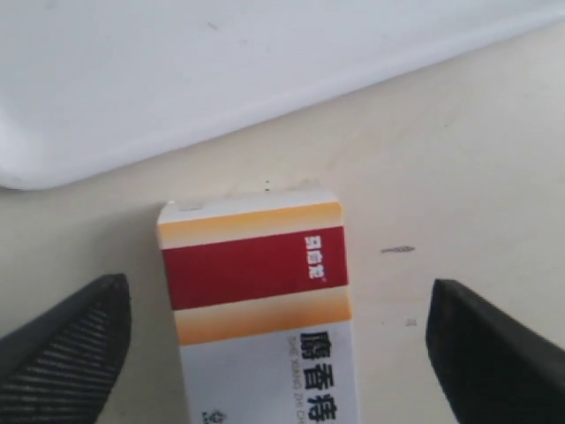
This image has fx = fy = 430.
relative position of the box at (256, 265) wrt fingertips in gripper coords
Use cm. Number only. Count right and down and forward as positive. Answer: -1, 0, 2
